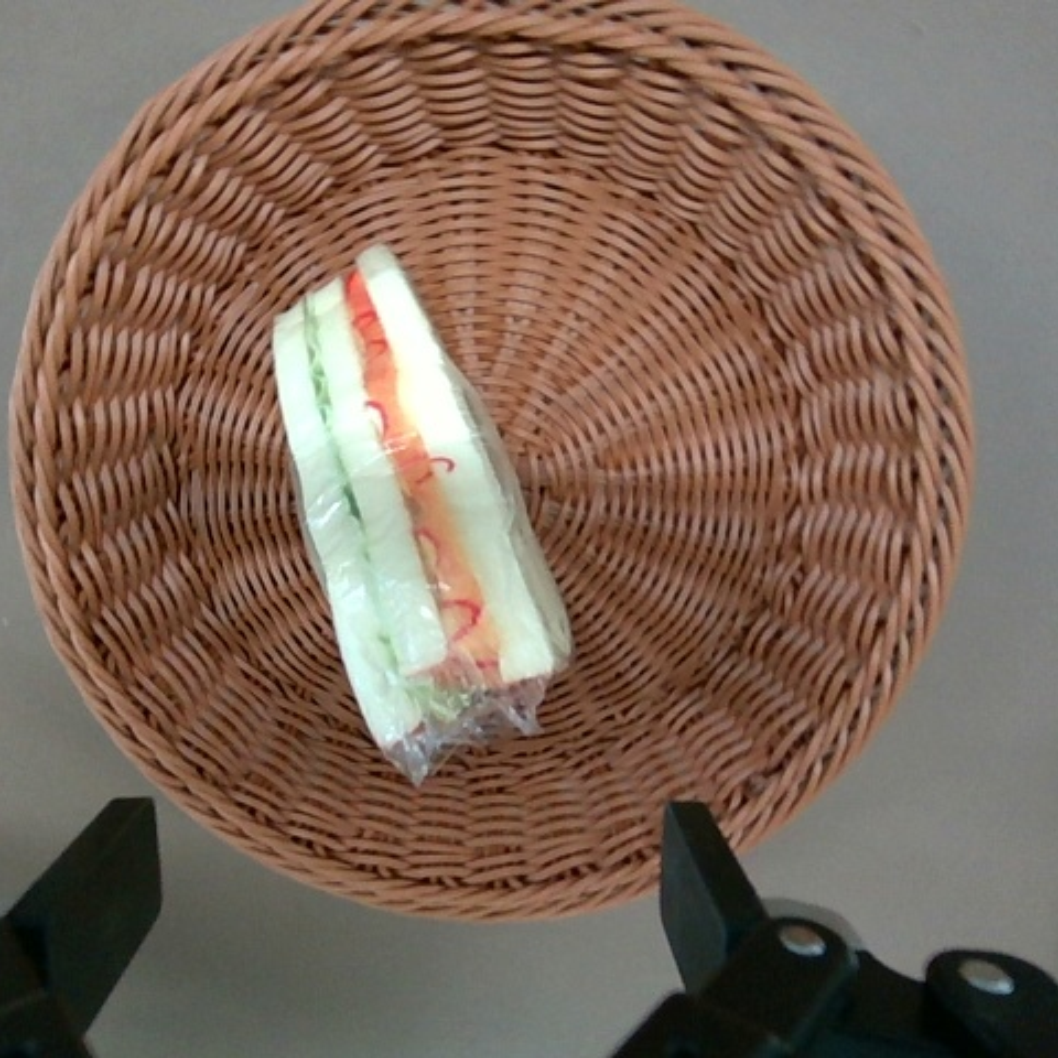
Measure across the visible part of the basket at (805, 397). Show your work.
Physical size ≈ 28.9 cm
Opposite edges: (12, 459), (970, 459)
Size in pixels = 970 − 12 = 958 px
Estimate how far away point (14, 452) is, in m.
0.261
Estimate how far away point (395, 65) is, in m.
0.241
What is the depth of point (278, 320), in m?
0.267
